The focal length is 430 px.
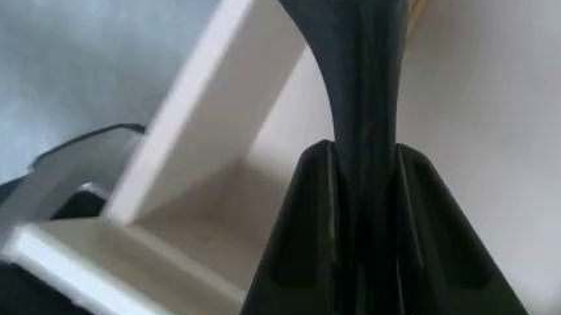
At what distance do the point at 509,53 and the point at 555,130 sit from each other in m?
0.079

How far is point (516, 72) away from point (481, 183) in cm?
10.2

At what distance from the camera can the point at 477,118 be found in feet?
1.200

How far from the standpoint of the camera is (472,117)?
0.367m

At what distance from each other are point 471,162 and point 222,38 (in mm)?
237

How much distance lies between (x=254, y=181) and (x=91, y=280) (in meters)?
0.187

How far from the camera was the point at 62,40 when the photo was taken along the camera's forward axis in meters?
0.870

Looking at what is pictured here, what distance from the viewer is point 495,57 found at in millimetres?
361

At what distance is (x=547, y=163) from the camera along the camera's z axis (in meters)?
0.348

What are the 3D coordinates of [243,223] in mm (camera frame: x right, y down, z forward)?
(-33, 61, 401)

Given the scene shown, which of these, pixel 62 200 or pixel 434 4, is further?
pixel 62 200

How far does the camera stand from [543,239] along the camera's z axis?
0.347m

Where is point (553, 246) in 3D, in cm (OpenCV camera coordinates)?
(23.7, 7.7, 34.4)

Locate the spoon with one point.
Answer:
(339,12)

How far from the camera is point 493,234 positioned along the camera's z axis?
1.177ft

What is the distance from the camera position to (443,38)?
375 mm
